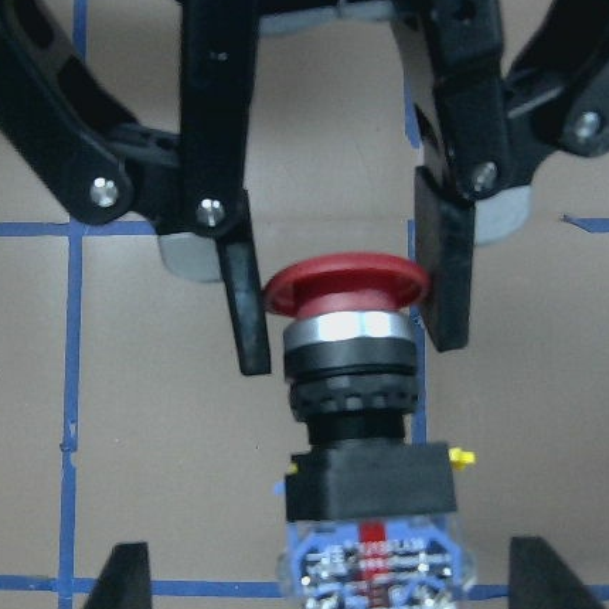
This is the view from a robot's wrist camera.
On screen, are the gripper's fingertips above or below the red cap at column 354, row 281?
below
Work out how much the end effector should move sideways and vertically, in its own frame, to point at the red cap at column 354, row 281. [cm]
right by 0.7; up by 6.9
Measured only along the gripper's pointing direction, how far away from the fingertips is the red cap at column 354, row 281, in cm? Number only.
0.5
